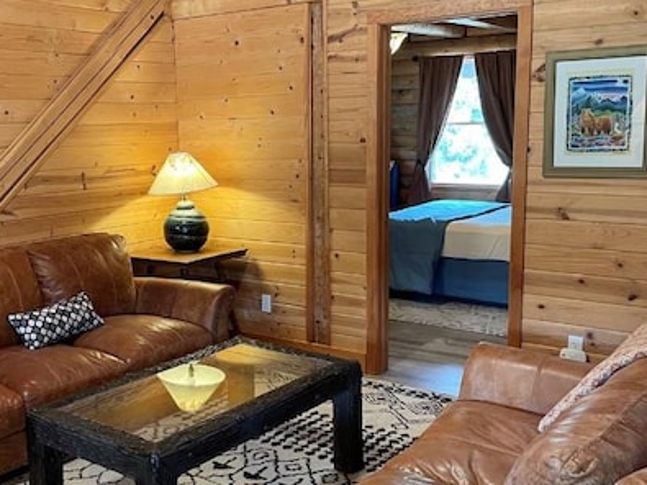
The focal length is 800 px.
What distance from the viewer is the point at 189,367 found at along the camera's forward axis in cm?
337

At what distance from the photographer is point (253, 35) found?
488 cm

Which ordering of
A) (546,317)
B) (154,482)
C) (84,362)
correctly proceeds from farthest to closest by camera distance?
(546,317) > (84,362) > (154,482)

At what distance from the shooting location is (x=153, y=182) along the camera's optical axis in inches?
197

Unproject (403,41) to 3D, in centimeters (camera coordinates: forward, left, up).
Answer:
(856, -84, 211)

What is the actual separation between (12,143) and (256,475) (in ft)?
7.47

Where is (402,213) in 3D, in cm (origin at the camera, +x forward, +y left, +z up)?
(706, -68, 25)

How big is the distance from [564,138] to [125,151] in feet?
8.35

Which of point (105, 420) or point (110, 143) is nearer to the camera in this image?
point (105, 420)

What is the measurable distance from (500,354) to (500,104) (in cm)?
586

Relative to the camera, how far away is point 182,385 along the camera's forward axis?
314 cm

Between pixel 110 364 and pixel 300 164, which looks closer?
pixel 110 364

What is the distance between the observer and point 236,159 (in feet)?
16.7

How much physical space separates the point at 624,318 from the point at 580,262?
33cm

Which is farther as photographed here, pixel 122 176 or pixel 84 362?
pixel 122 176

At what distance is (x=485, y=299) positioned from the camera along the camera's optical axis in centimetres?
642

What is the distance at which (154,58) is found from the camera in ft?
16.7

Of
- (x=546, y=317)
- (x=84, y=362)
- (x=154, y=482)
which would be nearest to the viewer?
(x=154, y=482)

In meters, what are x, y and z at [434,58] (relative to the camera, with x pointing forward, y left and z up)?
(8.70, -1.18, 1.97)

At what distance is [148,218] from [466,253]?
8.56ft

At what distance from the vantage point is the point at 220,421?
2.71 metres

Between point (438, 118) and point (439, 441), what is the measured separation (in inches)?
257

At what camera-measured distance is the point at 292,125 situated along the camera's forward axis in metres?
4.83
